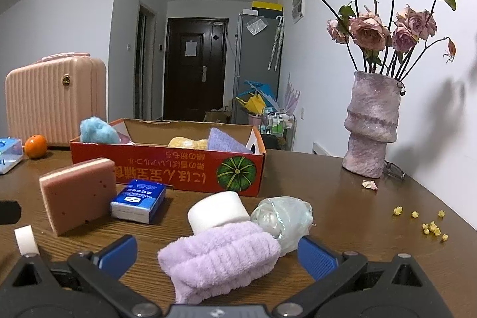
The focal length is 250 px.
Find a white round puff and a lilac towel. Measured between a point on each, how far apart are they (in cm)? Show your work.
White round puff: pixel (217, 212), depth ≈ 23.2 cm
Lilac towel: pixel (221, 260), depth ≈ 18.7 cm
Difference in the image plane ≈ 3.3 cm
Depth difference = 23.2 - 18.7 = 4.5 cm
Distance = √(difference in the image plane² + depth difference²) = √(3.3² + 4.5²) = 5.6 cm
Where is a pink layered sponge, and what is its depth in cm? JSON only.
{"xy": [80, 193], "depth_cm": 26.3}
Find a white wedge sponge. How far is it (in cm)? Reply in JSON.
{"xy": [26, 240], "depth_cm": 18.6}
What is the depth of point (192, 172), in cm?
37.0
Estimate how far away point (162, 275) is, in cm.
21.7
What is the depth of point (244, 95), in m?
2.73
